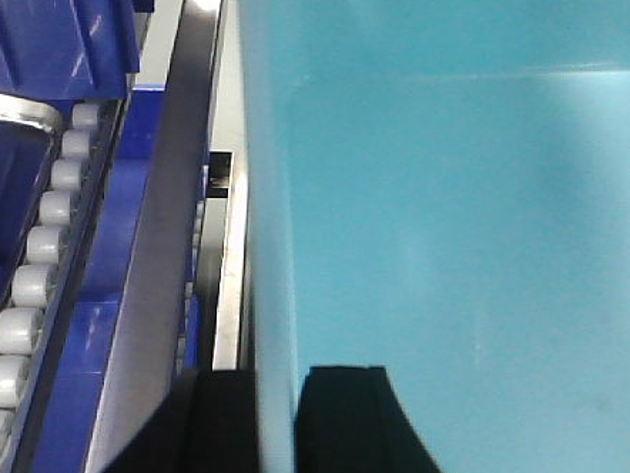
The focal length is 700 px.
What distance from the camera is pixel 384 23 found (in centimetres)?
25.7

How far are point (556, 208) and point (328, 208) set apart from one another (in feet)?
0.244

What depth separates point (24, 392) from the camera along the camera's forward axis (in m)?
0.410

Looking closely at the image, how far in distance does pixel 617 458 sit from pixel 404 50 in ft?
0.484

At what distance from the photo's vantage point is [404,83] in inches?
9.88

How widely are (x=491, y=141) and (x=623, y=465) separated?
105 millimetres

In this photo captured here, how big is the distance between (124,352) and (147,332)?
17mm

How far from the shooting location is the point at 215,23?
2.102 feet

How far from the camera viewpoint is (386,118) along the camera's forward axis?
0.244 m

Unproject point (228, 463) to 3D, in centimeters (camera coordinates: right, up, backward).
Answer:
(-1.1, -2.9, -8.9)

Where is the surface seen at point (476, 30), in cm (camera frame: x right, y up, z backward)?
(5.3, 6.8, -23.5)

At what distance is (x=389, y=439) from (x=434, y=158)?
145 mm

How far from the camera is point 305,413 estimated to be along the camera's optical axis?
0.100 m

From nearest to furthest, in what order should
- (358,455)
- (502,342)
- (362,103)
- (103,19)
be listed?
1. (358,455)
2. (502,342)
3. (362,103)
4. (103,19)

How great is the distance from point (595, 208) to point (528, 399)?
0.062 metres

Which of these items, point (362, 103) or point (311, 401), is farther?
point (362, 103)

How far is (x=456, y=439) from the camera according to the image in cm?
24.4

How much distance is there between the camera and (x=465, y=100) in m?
0.233

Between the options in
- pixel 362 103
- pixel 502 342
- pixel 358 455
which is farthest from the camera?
pixel 362 103

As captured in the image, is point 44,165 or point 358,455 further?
point 44,165

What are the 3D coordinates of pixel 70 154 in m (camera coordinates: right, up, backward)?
(-0.194, 0.065, -0.549)

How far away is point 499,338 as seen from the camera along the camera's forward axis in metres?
0.224

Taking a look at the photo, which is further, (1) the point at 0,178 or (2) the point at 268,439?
(1) the point at 0,178
